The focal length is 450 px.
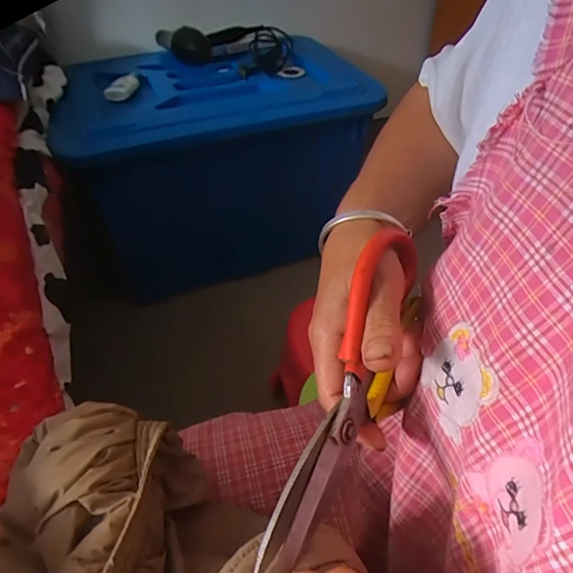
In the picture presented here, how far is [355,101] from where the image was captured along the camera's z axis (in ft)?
3.41

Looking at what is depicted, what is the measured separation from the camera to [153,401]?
1.09 metres

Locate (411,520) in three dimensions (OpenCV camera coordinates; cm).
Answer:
(8.1, 15.1, 29.0)

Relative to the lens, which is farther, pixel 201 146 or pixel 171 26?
pixel 171 26

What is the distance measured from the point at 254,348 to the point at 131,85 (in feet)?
2.30

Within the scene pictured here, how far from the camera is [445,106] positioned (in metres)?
0.33

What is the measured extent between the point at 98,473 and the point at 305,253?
3.974 feet

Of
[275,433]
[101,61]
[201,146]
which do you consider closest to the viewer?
[275,433]

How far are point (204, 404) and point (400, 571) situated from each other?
0.91m

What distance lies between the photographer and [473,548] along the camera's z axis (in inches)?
8.63

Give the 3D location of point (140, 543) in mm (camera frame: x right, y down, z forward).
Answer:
(-82, 145, 253)

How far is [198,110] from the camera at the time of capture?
3.188ft

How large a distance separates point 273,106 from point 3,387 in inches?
31.77

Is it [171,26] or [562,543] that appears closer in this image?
[562,543]

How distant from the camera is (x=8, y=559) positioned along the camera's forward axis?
0.28 m

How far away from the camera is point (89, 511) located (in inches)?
10.35

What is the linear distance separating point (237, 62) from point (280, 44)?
0.15 m

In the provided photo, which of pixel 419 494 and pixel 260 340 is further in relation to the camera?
pixel 260 340

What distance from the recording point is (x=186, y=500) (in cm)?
32.0

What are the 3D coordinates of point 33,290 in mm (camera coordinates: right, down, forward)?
(-306, 5, 544)

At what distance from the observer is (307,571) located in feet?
0.64

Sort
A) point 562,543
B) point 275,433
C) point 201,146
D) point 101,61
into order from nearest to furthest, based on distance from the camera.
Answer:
1. point 562,543
2. point 275,433
3. point 201,146
4. point 101,61

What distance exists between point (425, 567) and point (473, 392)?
14.7cm
